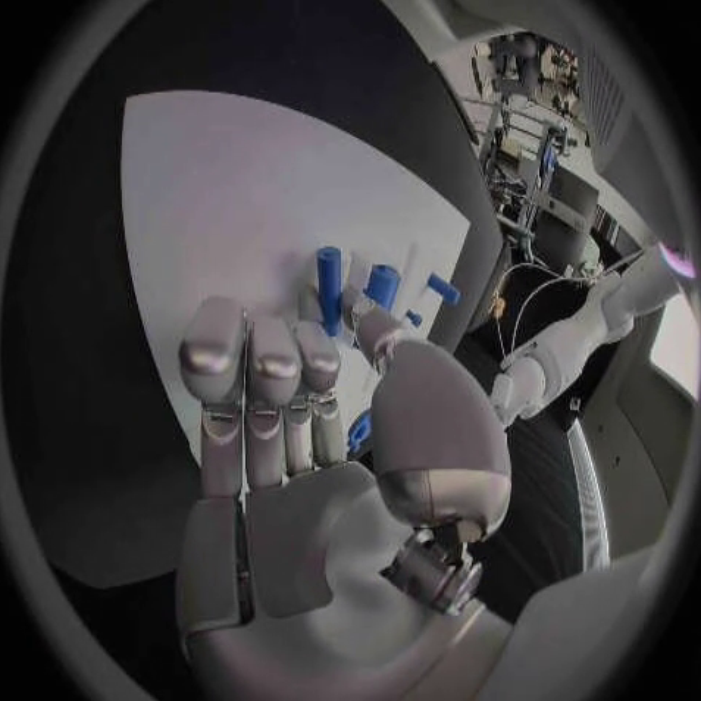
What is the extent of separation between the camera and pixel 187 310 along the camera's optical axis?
0.280 feet

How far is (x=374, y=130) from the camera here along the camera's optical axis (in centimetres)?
10.3

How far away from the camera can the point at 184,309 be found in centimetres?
8.4

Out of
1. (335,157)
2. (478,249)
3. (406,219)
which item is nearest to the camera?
(335,157)

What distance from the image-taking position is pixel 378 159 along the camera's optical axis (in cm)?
11.7

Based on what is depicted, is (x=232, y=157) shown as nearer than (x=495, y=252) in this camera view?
Yes

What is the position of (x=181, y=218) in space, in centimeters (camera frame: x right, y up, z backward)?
(-7.9, 5.0, -6.4)

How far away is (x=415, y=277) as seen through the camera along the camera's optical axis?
221 millimetres

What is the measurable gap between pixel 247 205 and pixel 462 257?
13.71 inches

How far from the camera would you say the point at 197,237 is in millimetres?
74

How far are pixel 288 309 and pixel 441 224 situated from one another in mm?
198

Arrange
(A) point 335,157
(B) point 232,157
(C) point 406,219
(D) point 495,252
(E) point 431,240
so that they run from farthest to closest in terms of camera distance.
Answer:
(D) point 495,252 → (E) point 431,240 → (C) point 406,219 → (A) point 335,157 → (B) point 232,157

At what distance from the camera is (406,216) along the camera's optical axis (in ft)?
0.54

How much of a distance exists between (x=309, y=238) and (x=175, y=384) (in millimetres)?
117

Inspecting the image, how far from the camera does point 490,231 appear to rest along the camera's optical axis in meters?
0.36

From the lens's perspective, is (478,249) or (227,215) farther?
(478,249)

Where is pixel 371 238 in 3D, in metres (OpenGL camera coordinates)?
(0.017, 0.073, -0.151)

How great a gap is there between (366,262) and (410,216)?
0.06m

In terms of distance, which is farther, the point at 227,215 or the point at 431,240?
the point at 431,240

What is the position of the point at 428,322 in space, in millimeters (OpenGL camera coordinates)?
(139, 40, -335)

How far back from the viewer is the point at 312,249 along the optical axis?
0.404 feet

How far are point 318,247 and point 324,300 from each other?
3.0 cm
